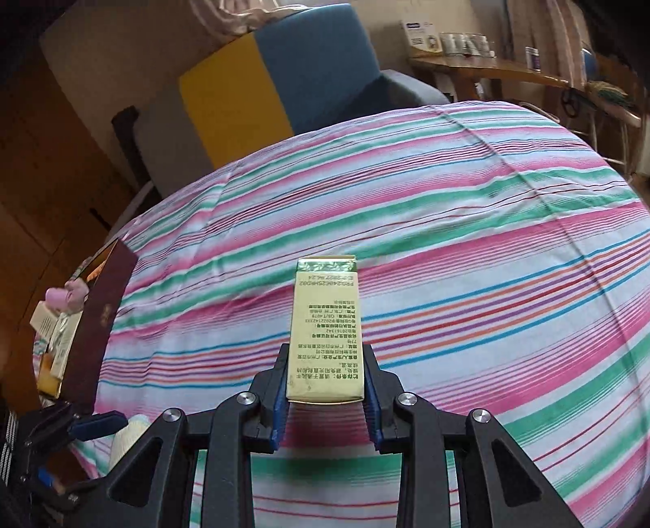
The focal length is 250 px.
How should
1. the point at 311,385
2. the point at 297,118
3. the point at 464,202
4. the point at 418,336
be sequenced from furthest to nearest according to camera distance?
1. the point at 297,118
2. the point at 464,202
3. the point at 418,336
4. the point at 311,385

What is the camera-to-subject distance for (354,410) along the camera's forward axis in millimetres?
115

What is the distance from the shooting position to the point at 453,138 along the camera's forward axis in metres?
0.231

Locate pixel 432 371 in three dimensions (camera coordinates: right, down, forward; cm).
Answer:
(5.5, 4.4, 11.4)

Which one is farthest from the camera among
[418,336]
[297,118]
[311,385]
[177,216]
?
[297,118]

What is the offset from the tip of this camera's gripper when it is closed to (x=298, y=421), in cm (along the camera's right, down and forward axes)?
(-1.5, 3.7, -0.9)

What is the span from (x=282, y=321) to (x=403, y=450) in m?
0.115

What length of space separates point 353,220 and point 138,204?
1.163m

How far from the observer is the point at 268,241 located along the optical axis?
226 mm

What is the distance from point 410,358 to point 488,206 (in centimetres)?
13.8

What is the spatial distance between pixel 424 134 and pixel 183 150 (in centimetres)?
103.6

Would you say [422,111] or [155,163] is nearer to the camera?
[422,111]

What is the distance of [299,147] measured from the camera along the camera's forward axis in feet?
1.110

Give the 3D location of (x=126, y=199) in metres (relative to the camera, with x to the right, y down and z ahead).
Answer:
(-1.325, -0.576, 1.204)

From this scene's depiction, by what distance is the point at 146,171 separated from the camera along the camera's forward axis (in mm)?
945

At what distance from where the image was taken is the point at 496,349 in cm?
10.6

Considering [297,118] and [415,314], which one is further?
[297,118]

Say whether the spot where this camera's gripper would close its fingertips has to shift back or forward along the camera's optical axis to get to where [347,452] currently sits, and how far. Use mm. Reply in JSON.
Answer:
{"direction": "back", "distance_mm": 26}

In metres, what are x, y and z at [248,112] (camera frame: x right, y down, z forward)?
(-0.286, -0.651, 0.744)

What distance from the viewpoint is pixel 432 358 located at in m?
0.118

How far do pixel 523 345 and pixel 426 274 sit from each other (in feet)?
0.250

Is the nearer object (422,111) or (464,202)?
(464,202)

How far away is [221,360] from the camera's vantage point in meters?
0.162

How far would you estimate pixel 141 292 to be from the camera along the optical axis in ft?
0.883

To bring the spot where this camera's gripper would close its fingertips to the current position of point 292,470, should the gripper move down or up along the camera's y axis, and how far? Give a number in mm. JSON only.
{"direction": "down", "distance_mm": 60}

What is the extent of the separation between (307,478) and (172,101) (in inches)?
48.71

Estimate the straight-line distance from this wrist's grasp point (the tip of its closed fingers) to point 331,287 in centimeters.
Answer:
3.6
